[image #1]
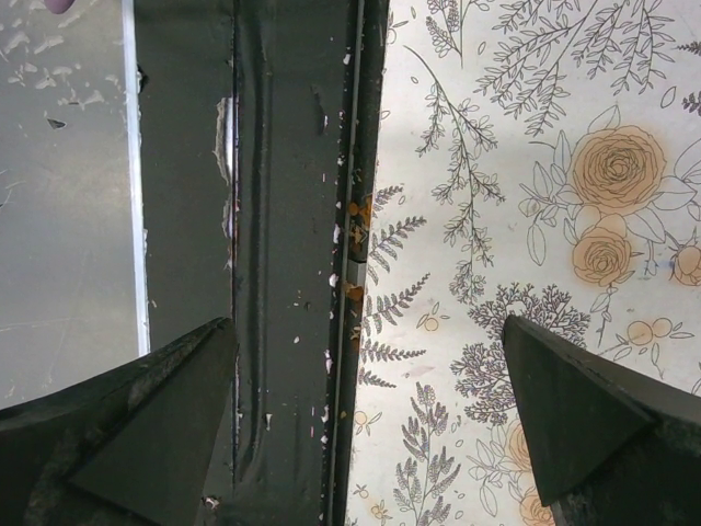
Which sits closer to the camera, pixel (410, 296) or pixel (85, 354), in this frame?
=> pixel (410, 296)
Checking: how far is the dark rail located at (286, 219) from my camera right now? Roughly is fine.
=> 0.26 meters
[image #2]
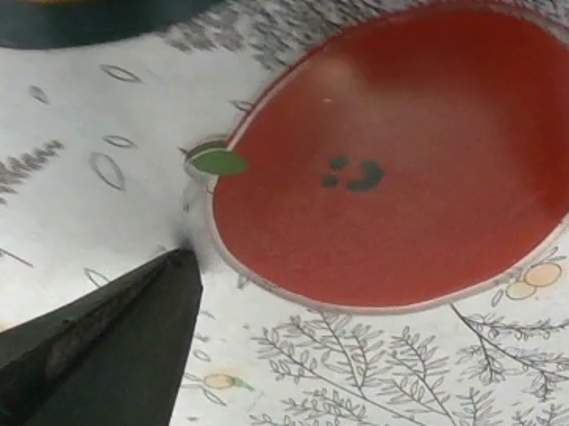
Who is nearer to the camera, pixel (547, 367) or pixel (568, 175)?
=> pixel (568, 175)
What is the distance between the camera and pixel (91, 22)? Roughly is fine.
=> 0.11 meters
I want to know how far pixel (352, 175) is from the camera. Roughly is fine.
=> 0.14 meters
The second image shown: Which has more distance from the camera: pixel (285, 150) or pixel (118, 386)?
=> pixel (285, 150)
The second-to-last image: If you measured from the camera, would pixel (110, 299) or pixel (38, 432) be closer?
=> pixel (38, 432)
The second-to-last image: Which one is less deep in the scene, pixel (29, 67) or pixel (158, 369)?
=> pixel (158, 369)
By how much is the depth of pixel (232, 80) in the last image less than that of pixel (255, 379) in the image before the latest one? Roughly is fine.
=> 0.17 meters
